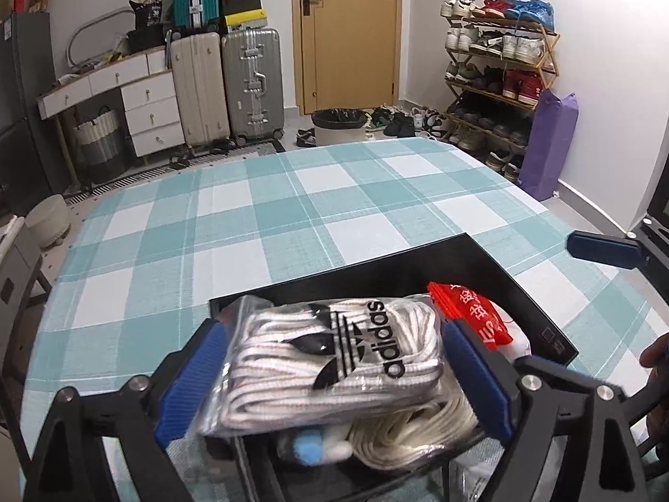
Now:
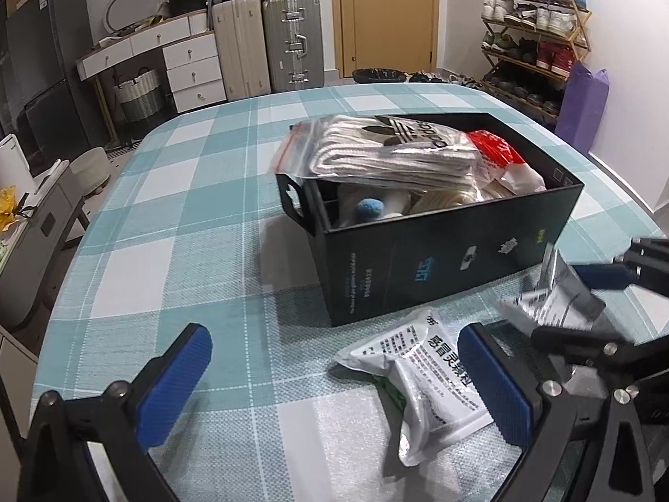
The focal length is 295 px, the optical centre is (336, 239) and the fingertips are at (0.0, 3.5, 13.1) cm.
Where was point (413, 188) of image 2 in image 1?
[359, 417]
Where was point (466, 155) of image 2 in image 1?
[430, 376]
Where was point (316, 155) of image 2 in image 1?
[227, 400]
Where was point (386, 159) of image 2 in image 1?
[320, 399]
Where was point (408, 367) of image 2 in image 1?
out of view
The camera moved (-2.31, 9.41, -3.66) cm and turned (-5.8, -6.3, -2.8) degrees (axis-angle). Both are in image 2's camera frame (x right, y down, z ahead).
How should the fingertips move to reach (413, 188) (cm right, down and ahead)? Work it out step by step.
Match in image 1: (359, 417)
Lens distortion: too large to triangulate
Estimated depth ≈ 15.5 cm
Right of the camera ≈ 4.2 cm
Down from the camera ≈ -2.8 cm
From the fingertips = (right, down, depth) - fingertips = (4.2, -2.8, 15.5) - (0.0, 3.5, 13.1) = (4.2, -6.3, 2.4) cm
Is that point where the fingertips would close? no
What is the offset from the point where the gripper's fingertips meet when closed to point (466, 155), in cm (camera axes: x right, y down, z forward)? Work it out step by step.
Match in image 1: (430, 376)
Lens distortion: too large to triangulate
Estimated depth ≈ 14.7 cm
Right of the camera ≈ 7.2 cm
Down from the camera ≈ -4.7 cm
From the fingertips = (right, down, depth) - fingertips = (7.2, -4.7, 14.7) - (0.0, 3.5, 13.1) = (7.2, -8.2, 1.6) cm
Is that point where the fingertips would close? no
